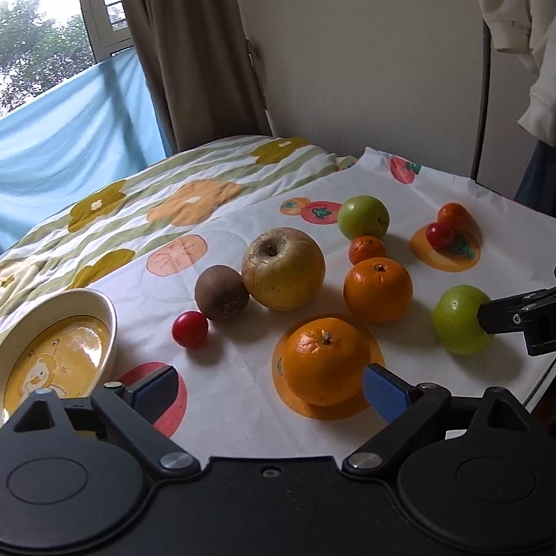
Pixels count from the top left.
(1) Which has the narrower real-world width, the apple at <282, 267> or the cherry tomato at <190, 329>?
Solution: The cherry tomato
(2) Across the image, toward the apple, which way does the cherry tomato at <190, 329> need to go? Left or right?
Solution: Right
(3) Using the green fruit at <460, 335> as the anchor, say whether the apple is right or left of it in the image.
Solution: Left
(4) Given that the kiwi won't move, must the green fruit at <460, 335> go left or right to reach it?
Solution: Left
